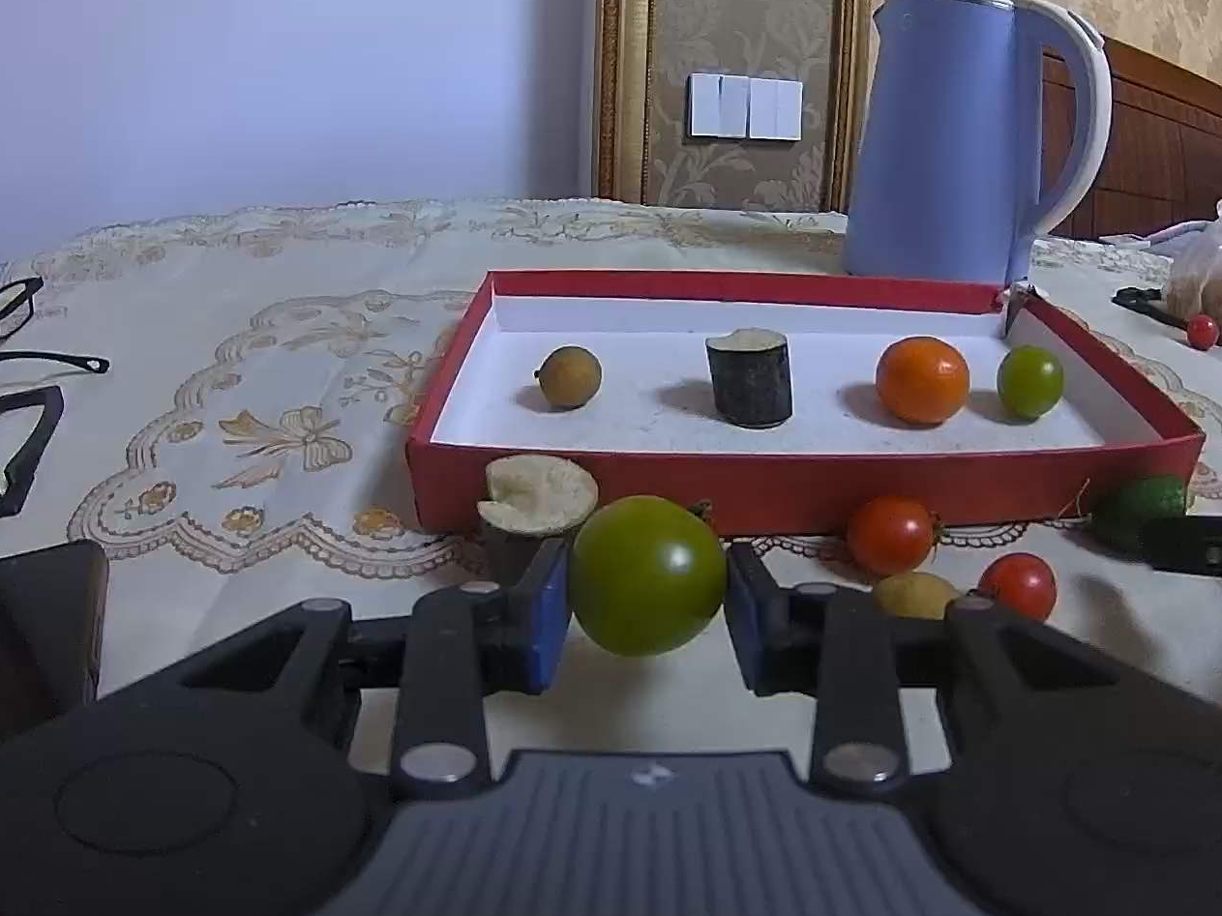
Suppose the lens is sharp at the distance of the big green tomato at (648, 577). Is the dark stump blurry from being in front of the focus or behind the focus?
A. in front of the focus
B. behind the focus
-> B. behind the focus
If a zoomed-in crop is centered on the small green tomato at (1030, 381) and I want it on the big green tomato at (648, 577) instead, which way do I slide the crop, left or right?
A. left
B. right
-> A. left
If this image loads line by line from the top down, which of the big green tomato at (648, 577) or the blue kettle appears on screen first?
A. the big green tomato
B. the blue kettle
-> B. the blue kettle
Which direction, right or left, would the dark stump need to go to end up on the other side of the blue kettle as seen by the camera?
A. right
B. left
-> A. right
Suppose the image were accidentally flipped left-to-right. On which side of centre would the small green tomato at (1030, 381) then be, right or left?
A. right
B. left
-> B. left
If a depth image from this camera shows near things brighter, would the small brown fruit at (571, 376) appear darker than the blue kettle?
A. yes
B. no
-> B. no
